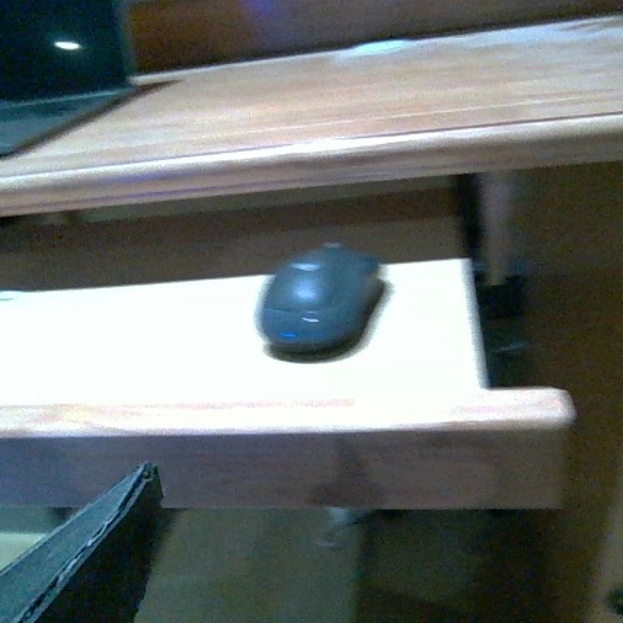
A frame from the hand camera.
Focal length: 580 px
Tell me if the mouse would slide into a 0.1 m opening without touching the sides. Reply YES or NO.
YES.

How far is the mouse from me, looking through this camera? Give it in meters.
0.291

